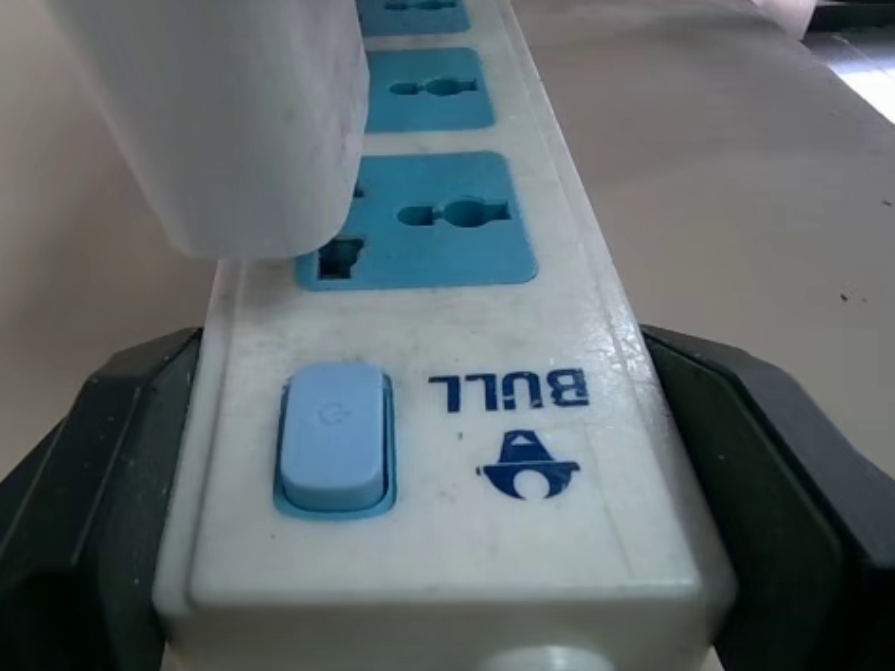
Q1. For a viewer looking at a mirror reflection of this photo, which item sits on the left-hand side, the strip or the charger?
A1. the strip

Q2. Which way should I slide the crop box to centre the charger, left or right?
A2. left

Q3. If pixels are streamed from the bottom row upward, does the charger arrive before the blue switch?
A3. no

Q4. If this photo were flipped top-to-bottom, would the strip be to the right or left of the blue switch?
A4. right

